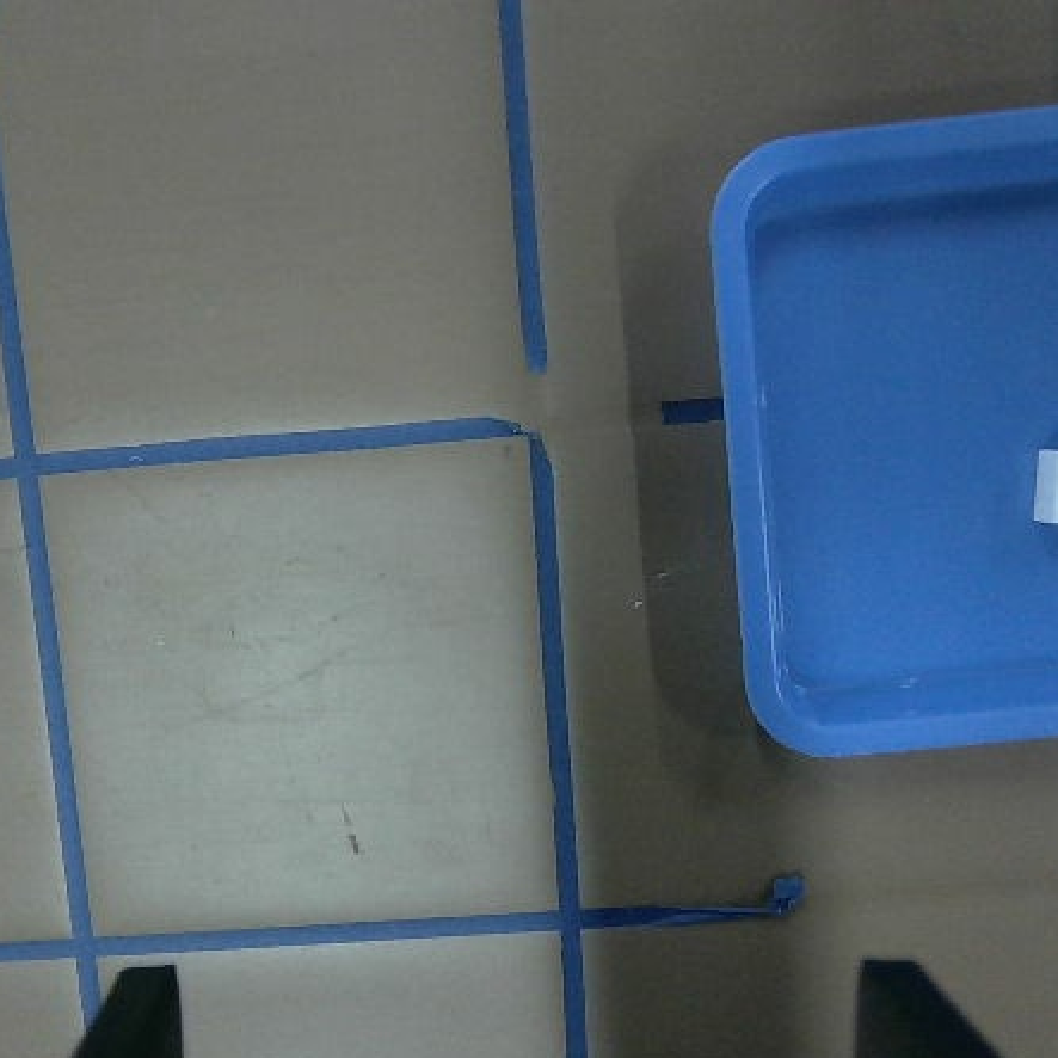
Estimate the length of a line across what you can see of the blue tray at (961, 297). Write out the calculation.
Real span ≈ 26.6 cm
Edges: (950, 120), (997, 740)
Apparent span = √((997 − 950)² + (740 − 120)²) = 622 px
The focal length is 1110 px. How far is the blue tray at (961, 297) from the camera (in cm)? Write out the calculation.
Depth = focal length × real span / apparent span = 1110 × 26.6 / 622 = 47.5 cm
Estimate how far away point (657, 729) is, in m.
0.52
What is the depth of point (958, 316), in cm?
49.6
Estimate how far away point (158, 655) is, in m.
0.53
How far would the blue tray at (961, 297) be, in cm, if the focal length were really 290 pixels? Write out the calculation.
Depth = focal length × real span / apparent span = 290 × 26.6 / 622 = 12.4 cm
